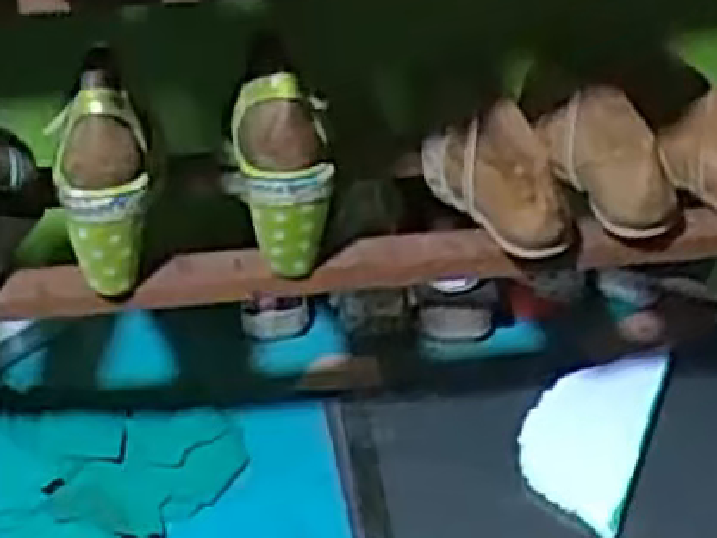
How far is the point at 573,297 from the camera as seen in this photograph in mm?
1239

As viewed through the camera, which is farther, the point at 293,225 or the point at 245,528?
the point at 245,528

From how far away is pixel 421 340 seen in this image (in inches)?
47.80

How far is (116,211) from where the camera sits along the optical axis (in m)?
0.789

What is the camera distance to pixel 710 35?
3.695 ft

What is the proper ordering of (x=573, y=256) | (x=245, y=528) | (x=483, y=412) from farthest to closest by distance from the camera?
(x=483, y=412) > (x=245, y=528) > (x=573, y=256)

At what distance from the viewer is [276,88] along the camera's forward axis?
795 millimetres

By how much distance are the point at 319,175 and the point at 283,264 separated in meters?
0.086

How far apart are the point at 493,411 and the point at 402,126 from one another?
28.7 centimetres

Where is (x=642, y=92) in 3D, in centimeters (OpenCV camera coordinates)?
(27.1, -17.0, 116.5)

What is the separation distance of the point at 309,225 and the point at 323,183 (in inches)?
1.42

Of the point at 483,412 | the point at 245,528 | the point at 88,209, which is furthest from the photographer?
the point at 483,412

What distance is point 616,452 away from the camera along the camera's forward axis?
105.3 centimetres

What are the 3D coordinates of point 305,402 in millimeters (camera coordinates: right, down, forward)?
(-51, 129, 1148)

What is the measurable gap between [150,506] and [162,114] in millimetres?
340

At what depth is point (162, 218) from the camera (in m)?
1.012

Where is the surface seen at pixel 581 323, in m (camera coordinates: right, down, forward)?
(0.235, 0.057, 1.285)

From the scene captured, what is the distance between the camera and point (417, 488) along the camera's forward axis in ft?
3.430

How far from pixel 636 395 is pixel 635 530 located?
14.2 centimetres

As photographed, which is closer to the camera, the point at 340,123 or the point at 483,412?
the point at 340,123

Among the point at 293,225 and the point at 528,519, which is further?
the point at 528,519

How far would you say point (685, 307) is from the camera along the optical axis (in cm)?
123.4

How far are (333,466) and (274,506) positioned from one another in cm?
6.3
